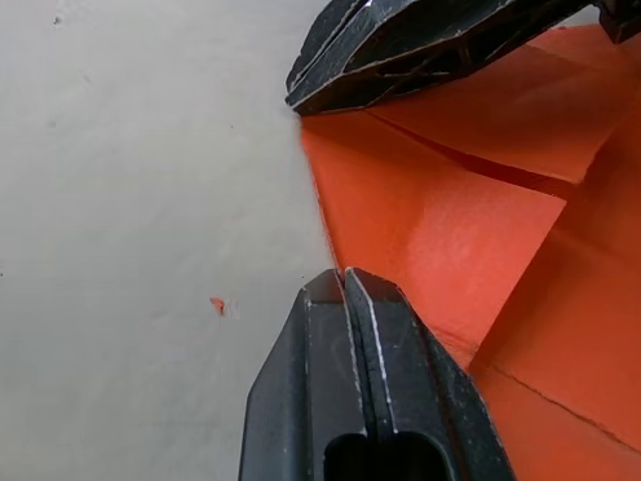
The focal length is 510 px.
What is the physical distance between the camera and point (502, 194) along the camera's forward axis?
0.356 ft

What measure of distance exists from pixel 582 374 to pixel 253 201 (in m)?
0.072

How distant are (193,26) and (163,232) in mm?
59

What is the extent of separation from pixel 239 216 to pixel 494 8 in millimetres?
62

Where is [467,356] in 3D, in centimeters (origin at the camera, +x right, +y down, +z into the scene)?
(2.6, 2.1, 9.2)

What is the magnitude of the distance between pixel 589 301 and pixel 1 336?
0.112 metres

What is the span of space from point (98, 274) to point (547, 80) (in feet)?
0.353

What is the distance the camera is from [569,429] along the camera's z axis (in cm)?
8.8

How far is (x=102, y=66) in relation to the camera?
0.405 feet

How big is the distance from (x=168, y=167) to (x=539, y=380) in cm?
8.6

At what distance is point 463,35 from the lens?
0.314 ft

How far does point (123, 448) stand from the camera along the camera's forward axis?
0.277 ft

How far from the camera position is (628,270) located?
0.101 meters

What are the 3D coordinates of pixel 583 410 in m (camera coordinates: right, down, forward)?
(0.046, 0.030, 0.090)

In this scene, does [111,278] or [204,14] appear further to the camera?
[204,14]

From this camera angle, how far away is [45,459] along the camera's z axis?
0.272 ft

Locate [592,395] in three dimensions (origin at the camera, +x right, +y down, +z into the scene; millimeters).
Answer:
(48, 28, 91)

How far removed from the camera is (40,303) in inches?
3.77

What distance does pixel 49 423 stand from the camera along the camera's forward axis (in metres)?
0.086

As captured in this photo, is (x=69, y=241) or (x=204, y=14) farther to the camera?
(x=204, y=14)

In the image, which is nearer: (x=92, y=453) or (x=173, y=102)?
(x=92, y=453)
